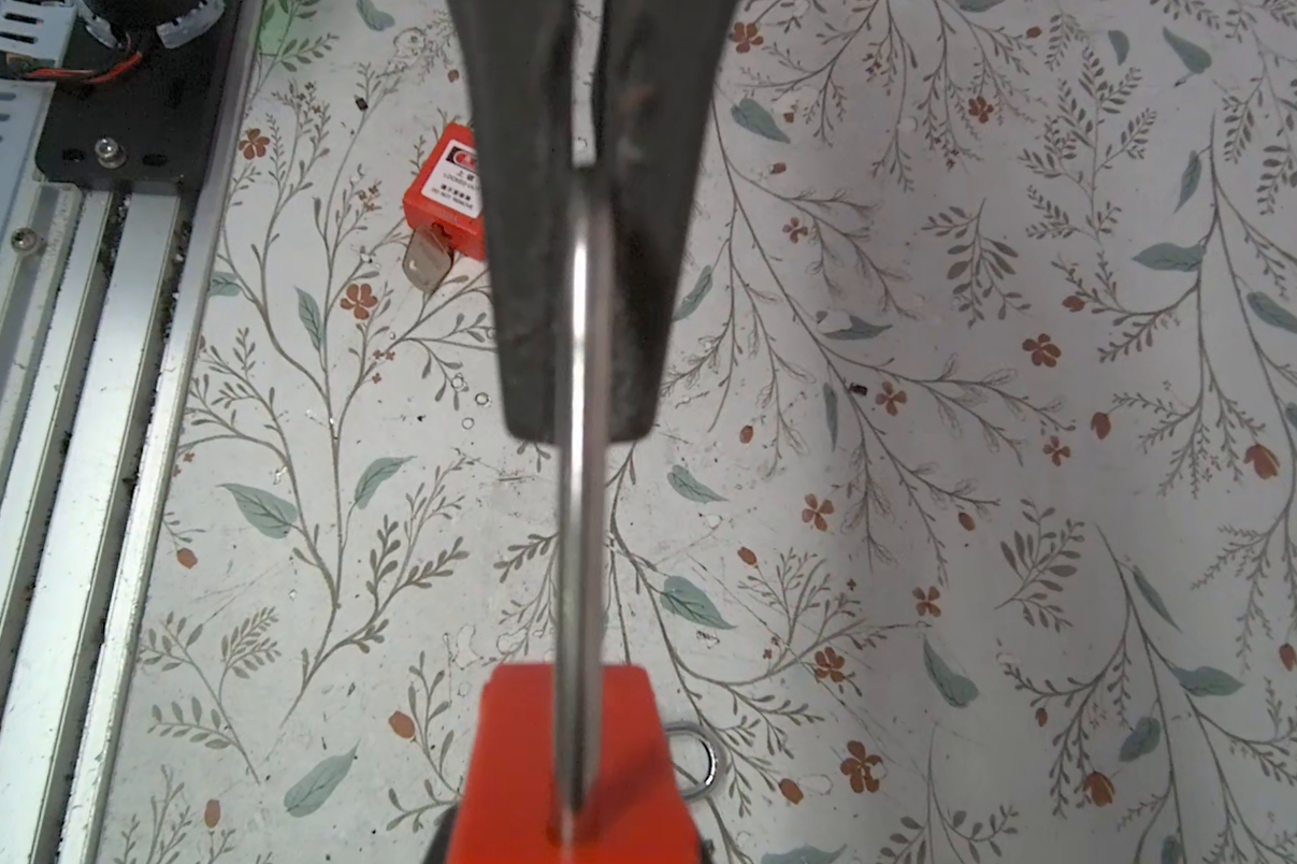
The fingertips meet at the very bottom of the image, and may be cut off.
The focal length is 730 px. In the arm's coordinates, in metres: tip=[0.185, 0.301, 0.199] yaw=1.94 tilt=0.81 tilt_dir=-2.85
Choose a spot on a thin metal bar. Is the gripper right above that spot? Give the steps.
Thin metal bar: at (579, 538)
Going straight down, the gripper lands at: (563, 847)
Gap right in the picture: about -0.002 m
Gap up in the picture: about 0.029 m
Picture right, in the arm's axes = (cos(yaw), sin(yaw)) = (cos(1.94), sin(1.94)) = (-0.361, 0.933)
Picture up, in the arm's axes = (-sin(yaw), cos(yaw)) = (-0.933, -0.361)
Move = gap right * picture right + gap up * picture up = -0.002 * (-0.361, 0.933) + 0.029 * (-0.933, -0.361) = (-0.026, -0.012) m
Goal = tip + move = (0.185, 0.301) + (-0.026, -0.012) = (0.159, 0.289) m
Length of the move = sqrt((-0.026)^2 + (-0.012)^2) = 0.029 m
Lined up (within 0.02 m)? 0.029 >= 0.02, so no
